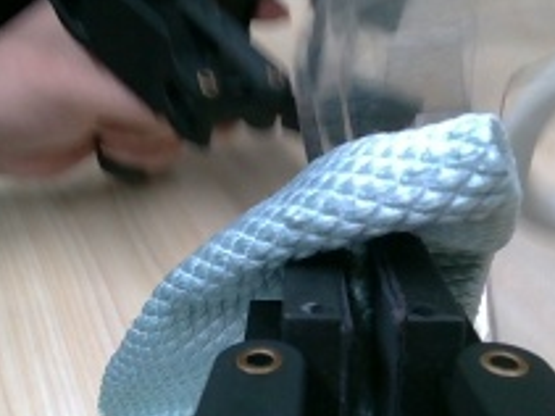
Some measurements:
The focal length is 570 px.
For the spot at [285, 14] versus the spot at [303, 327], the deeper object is the spot at [285, 14].
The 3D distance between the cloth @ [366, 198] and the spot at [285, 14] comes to 16.9 centimeters.
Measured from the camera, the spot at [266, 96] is 16.5 centimeters away.
